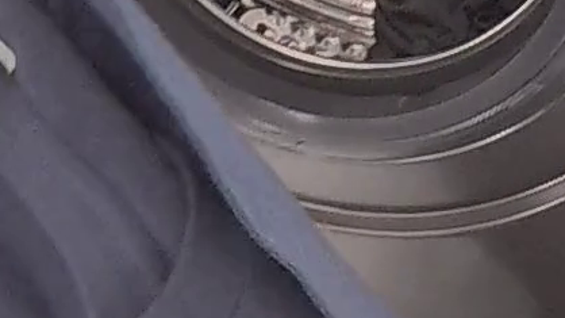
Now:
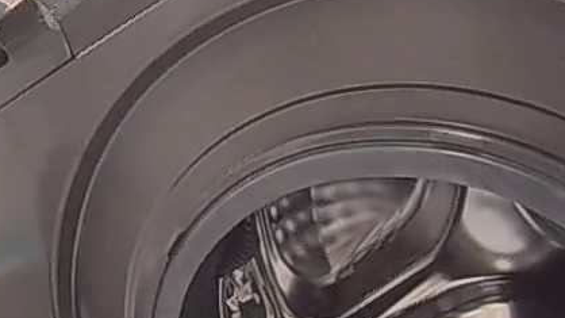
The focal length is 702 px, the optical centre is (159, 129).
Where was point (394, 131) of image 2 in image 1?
out of view
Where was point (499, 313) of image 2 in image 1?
out of view
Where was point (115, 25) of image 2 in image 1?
out of view
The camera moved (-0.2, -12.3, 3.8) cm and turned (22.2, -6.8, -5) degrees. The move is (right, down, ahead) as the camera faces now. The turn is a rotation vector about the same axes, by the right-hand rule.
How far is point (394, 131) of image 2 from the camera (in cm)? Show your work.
Same point in image 1: out of view, so can't triangulate
Estimated depth ≈ 29.4 cm
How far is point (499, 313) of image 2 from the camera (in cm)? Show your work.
Same point in image 1: out of view, so can't triangulate
Estimated depth ≈ 57.0 cm
